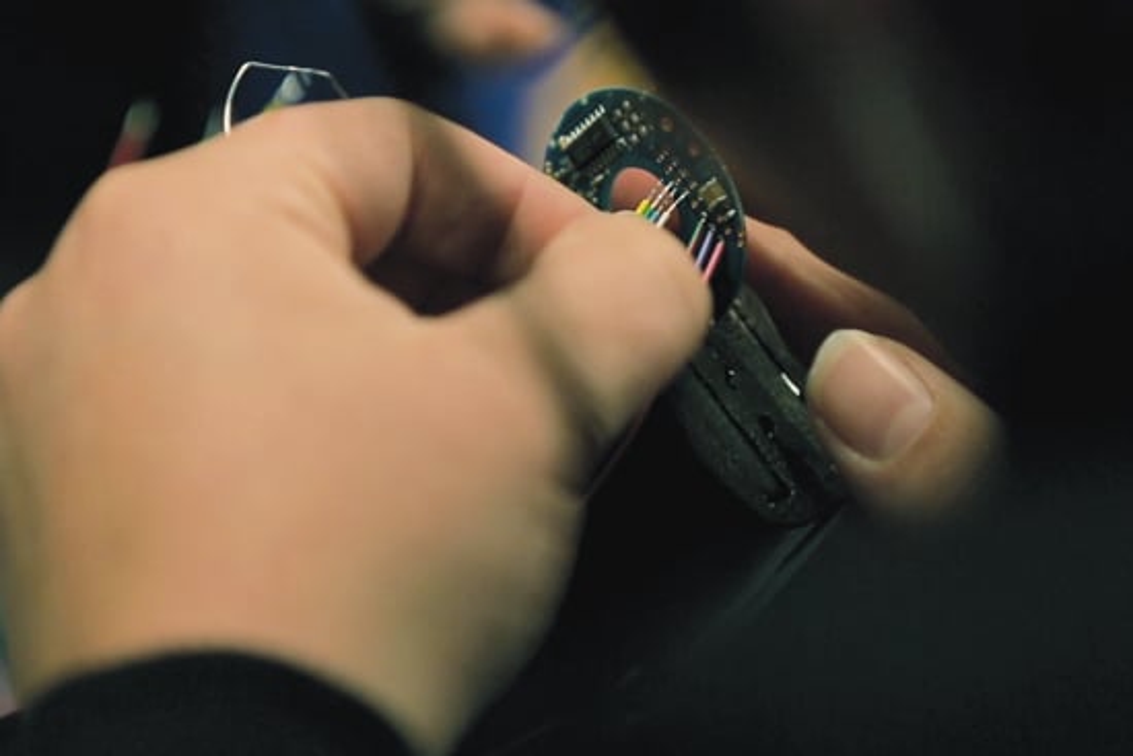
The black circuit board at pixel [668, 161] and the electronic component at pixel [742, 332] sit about 2.5 cm from each other.
